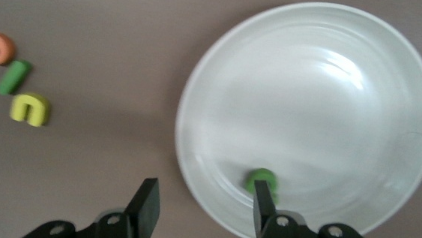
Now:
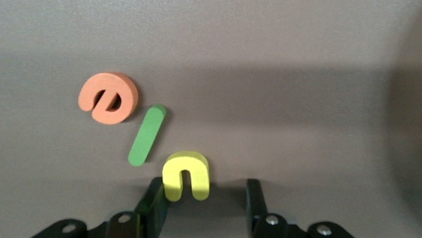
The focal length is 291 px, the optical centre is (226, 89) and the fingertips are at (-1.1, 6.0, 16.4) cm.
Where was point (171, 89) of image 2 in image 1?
[38, 53]
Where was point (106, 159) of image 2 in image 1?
out of view
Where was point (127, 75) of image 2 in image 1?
[7, 36]
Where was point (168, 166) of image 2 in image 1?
[18, 98]
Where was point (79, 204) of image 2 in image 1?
out of view
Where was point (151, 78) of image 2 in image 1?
[26, 42]
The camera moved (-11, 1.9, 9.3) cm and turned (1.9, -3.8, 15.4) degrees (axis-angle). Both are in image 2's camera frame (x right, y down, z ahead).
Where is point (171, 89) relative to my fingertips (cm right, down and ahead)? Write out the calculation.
In image 1: (38, 53)
Lens distortion: small
Corrected for the turn = (38, 53) rotated by (-1.9, 3.8, -15.4) degrees = (63, 110)
Shift in x = 63 − 171 = -108 px
Pixels from centre = 63 − 226 = -163 px
Depth = (focal length × move right − pixels from centre × move ahead) ÷ shift = (291 × (-11) − (-163) × 9.3) ÷ (-108) = (-3201 − (-1515.9)) ÷ (-108) = -1685.1 ÷ (-108) = 15.6 cm
Right of the camera = (x − centre x) × depth ÷ focal length = (171 − 226) × 15.6 ÷ 291 = -2.9 cm
Down from the camera = (y − centre y) × depth ÷ focal length = (89 − 89) × 15.6 ÷ 291 = 0.0 cm
From the fingertips = (right, down, depth) − fingertips = (-2.9, 0.0, 15.6) − (-1.1, 6.0, 16.4) = (-1.8, -6.0, -0.8) cm
Between the fingers? no
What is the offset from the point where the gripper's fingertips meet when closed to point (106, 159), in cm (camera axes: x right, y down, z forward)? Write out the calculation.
In image 1: out of view, so can't triangulate
Estimated depth ≈ 15.3 cm
Right of the camera = (x − centre x) × depth ÷ focal length = (106 − 226) × 15.3 ÷ 291 = -6.3 cm
Down from the camera = (y − centre y) × depth ÷ focal length = (159 − 89) × 15.3 ÷ 291 = 3.7 cm
From the fingertips = (right, down, depth) − fingertips = (-6.3, 3.7, 15.3) − (-1.1, 6.0, 16.4) = (-5.2, -2.3, -1.1) cm
Between the fingers? no
